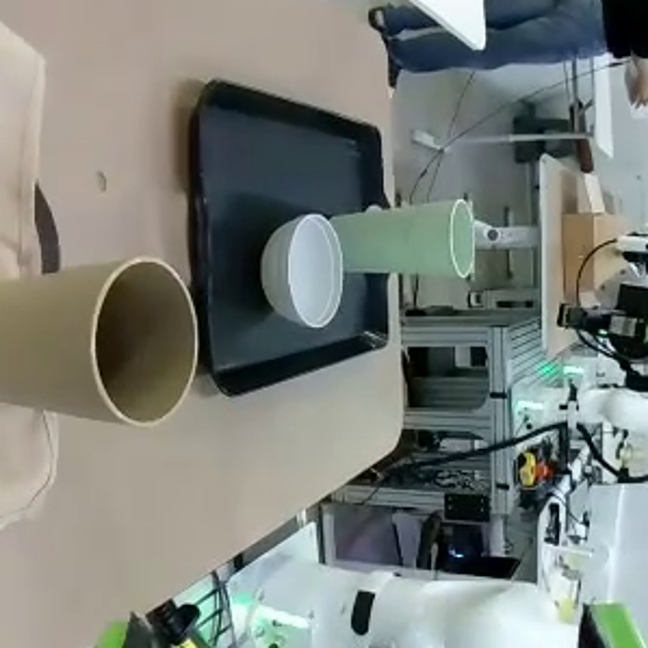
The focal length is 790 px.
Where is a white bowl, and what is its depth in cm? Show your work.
Pixel: (302, 258)
Endpoints: (301, 217), (301, 324)
Size in pixels = 324 - 217 = 107 px
Real size: about 10.3 cm
Depth = focal length * real size / size in pixels = 790 * 10.3 / 107 = 76.0 cm
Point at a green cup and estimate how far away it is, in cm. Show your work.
Pixel: (428, 237)
Endpoints: (402, 206), (402, 271)
Size in pixels = 271 - 206 = 65 px
Real size: about 7.2 cm
Depth = focal length * real size / size in pixels = 790 * 7.2 / 65 = 87.5 cm
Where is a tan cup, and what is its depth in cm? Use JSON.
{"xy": [3, 334], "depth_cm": 37.6}
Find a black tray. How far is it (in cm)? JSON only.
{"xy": [274, 161], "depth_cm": 78.9}
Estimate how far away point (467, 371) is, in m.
3.224
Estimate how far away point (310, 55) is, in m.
0.848
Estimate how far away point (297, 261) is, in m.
0.748
